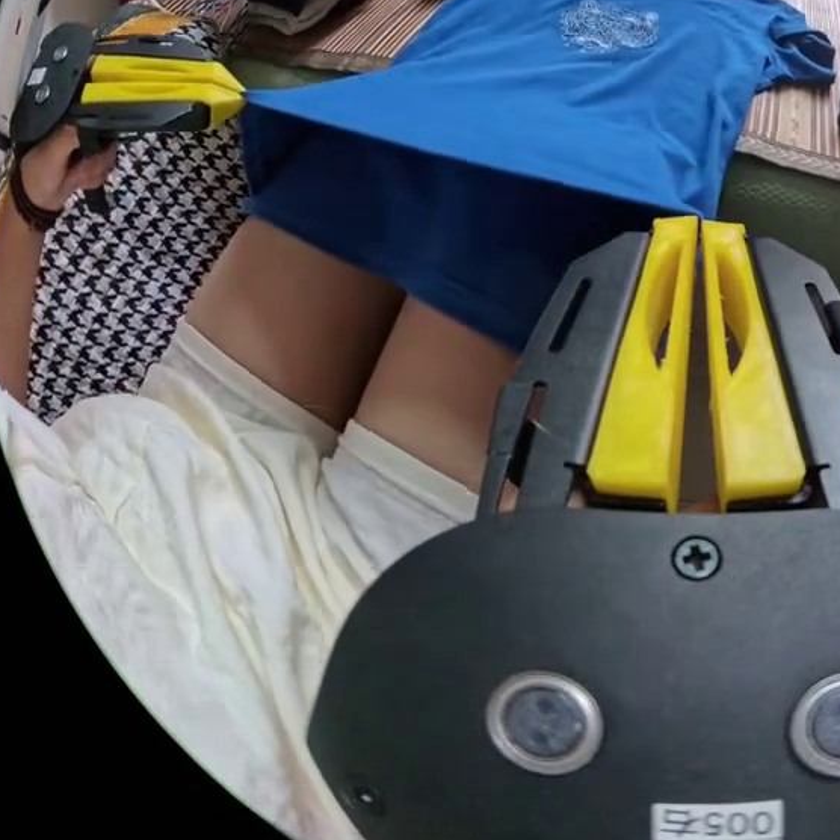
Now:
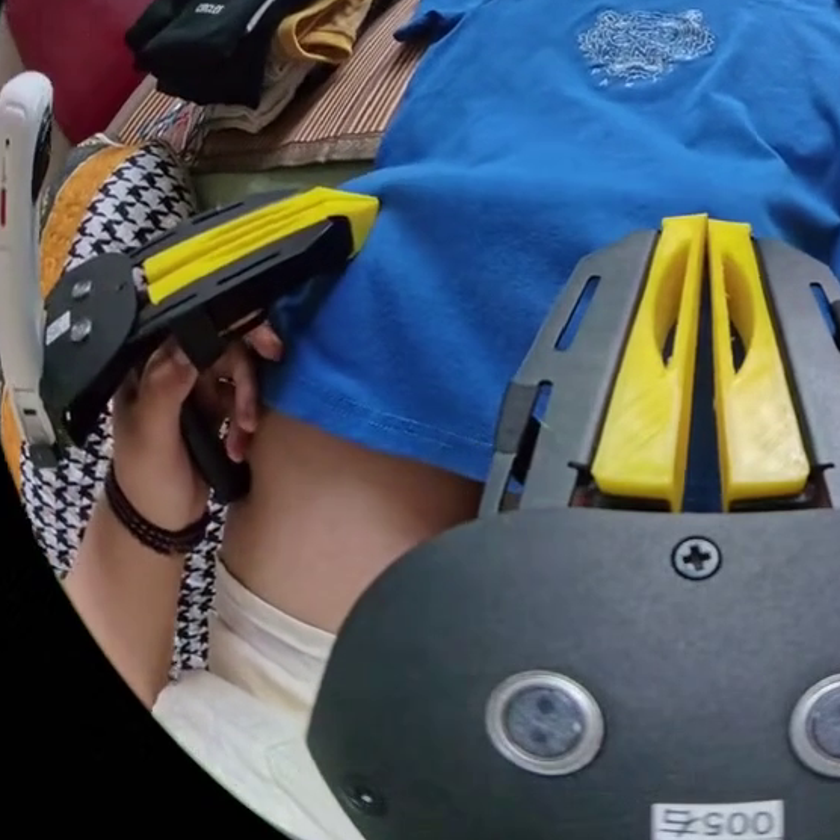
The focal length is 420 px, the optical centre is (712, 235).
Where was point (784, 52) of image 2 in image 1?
[700, 65]
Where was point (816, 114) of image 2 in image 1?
[701, 113]
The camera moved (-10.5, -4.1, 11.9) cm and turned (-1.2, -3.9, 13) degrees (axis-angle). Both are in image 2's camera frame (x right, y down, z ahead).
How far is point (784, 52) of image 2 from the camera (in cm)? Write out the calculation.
Same point in image 1: (700, 65)
Lens distortion: too large to triangulate
Estimated depth ≈ 40.8 cm
